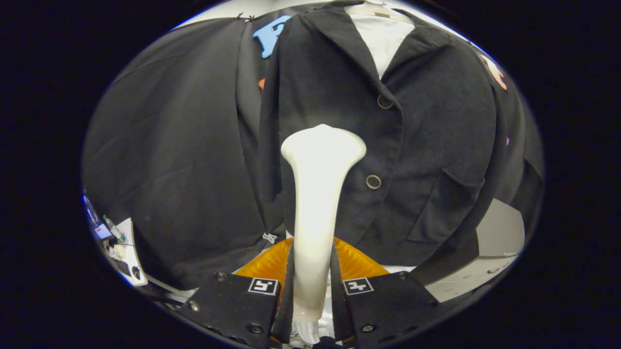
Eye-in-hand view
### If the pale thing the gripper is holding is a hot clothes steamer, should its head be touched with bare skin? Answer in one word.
No

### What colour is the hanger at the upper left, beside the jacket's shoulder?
Light blue

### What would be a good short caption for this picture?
Gripper facing a hanging jacket

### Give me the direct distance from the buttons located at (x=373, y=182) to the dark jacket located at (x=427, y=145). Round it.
Approx. 0.10 m.

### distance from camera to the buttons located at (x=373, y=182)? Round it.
Approx. 0.21 m.

